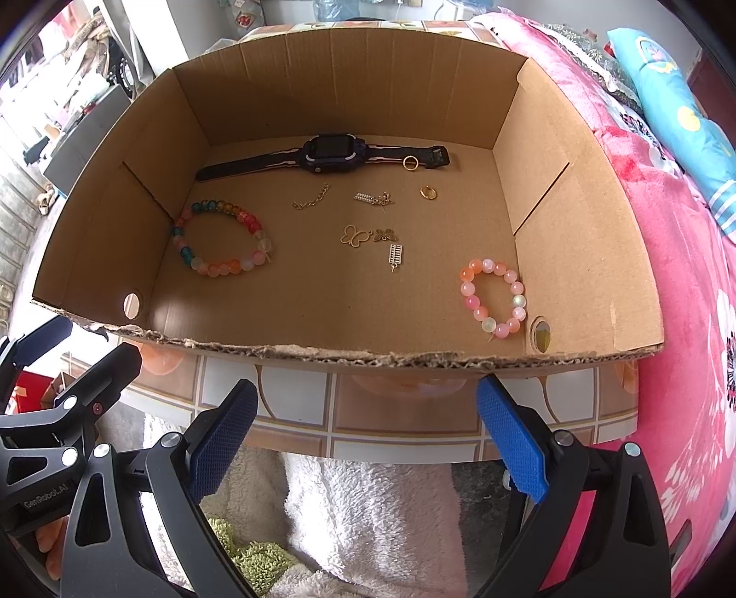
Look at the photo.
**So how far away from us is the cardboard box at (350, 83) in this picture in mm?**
Maybe 180mm.

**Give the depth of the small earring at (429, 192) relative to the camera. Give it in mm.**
That's 211mm.

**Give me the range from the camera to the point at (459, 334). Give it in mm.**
About 177mm from the camera.

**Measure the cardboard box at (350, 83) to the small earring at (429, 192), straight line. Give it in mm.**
roughly 115mm

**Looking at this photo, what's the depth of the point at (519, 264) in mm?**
The point at (519, 264) sits about 188mm away.

